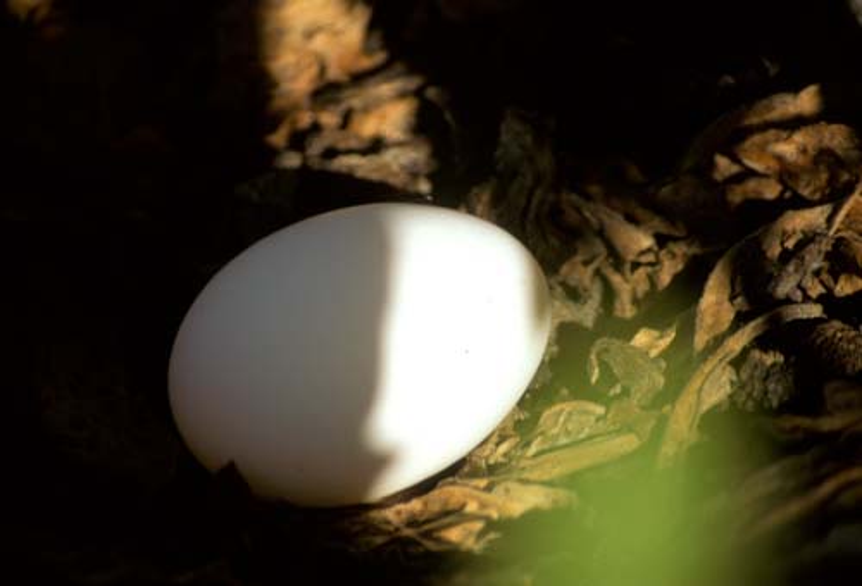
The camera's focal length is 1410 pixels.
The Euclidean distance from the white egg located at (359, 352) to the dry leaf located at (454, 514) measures 1.3 inches.
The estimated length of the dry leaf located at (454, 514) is 1.4 inches.
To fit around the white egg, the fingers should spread 1.7 inches.
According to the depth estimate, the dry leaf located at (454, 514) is 8.8 inches from the camera.
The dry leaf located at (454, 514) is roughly 0.4 inches across.
